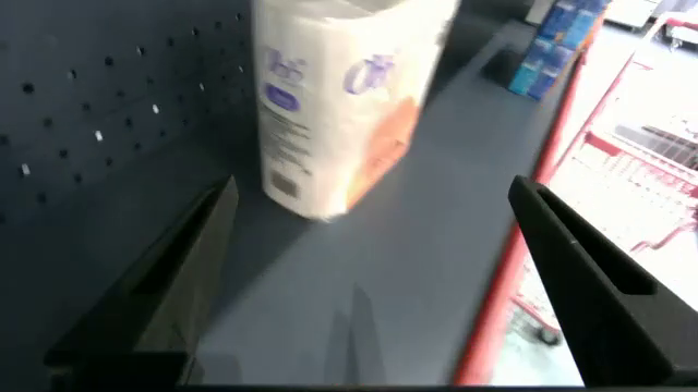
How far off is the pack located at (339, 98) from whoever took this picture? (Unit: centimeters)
About 20.2cm.
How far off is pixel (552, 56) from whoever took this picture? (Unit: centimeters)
About 43.2cm.
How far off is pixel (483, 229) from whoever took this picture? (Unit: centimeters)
About 28.5cm.
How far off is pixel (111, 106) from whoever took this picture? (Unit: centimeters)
About 26.1cm.
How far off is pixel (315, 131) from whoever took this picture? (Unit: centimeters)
About 22.0cm.
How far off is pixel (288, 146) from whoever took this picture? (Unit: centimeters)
About 23.5cm.
